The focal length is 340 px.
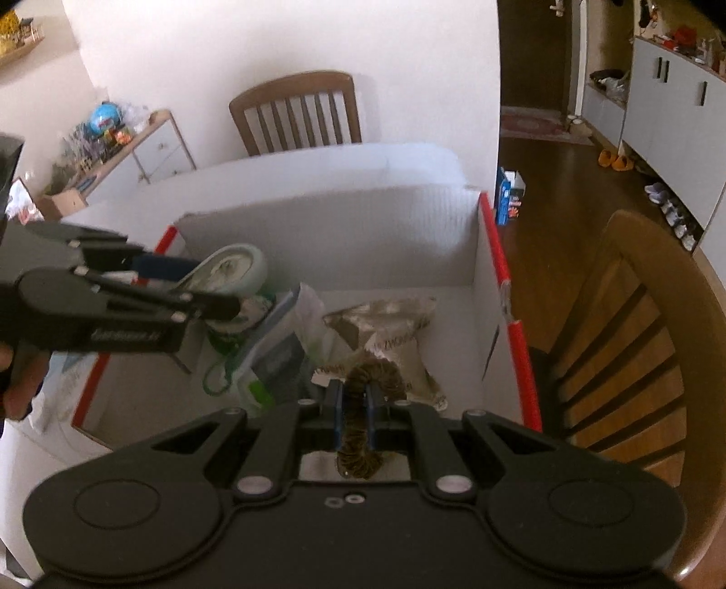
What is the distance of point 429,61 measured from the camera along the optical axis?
91.6cm

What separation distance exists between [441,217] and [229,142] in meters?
1.28

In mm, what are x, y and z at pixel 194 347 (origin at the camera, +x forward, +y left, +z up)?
(307, 160, -37)

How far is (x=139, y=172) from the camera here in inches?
37.81

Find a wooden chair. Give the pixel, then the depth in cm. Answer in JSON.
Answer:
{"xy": [295, 113], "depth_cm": 107.4}

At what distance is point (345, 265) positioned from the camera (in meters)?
0.31

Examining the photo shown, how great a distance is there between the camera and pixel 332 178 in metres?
0.48

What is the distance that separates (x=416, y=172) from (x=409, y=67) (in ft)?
2.68

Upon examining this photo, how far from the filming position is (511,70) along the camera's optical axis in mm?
1955

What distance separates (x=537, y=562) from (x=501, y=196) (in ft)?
5.09

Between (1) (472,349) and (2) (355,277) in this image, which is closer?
(1) (472,349)

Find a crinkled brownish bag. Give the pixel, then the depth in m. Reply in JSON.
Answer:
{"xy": [389, 335], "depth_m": 0.237}

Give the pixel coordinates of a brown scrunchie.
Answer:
(363,435)

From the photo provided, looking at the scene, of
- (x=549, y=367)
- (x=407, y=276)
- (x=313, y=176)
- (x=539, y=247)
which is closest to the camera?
(x=407, y=276)

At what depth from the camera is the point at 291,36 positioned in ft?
2.83

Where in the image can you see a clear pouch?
[282, 349]

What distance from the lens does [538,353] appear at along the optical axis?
1.927 feet

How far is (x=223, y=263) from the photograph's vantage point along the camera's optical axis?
23.1 centimetres

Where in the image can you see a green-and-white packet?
[240, 317]

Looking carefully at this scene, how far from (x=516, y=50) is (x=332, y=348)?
286.3 centimetres

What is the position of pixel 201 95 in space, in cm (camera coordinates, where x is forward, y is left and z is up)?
(103.2, 60.8, 84.7)

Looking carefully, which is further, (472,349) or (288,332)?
(472,349)
